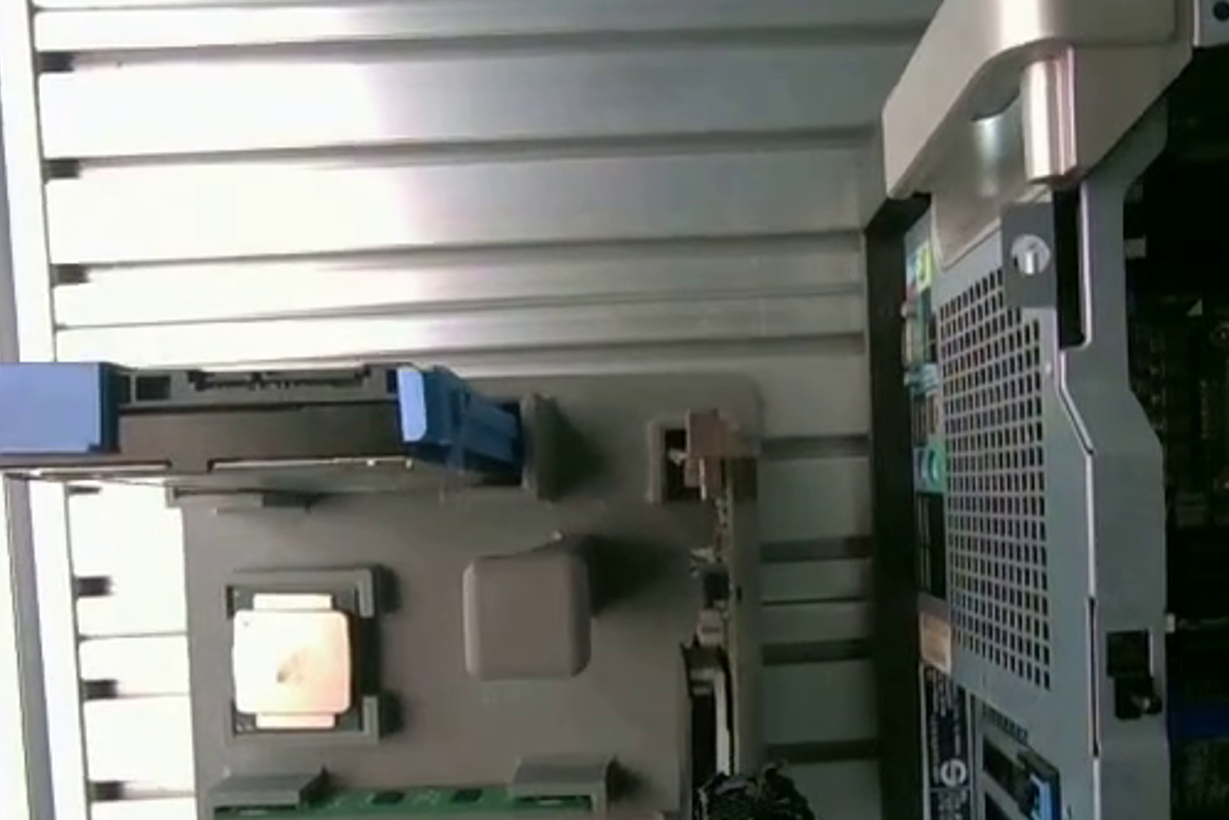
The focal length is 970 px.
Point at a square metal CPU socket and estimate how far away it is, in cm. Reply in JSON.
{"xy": [301, 624], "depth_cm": 35.2}
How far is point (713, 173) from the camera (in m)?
0.37
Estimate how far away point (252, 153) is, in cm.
36.8
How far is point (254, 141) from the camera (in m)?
0.37
